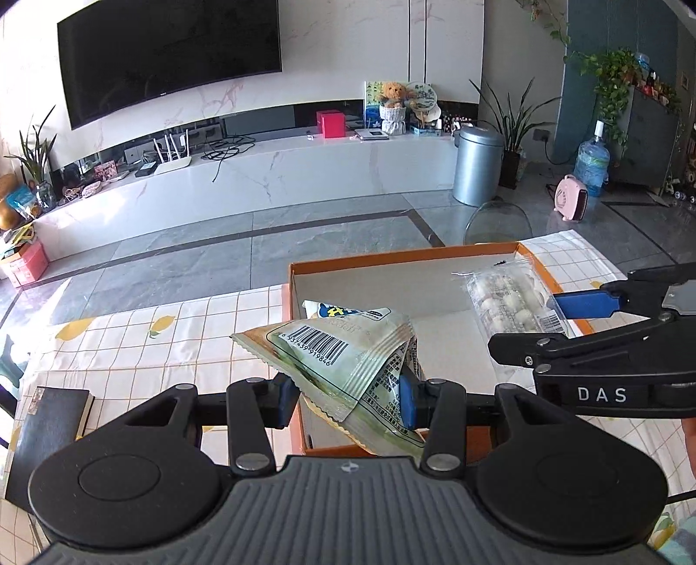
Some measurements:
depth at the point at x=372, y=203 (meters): 1.6
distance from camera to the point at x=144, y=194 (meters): 1.4
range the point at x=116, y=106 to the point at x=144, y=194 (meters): 0.5
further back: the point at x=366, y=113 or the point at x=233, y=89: point at x=366, y=113
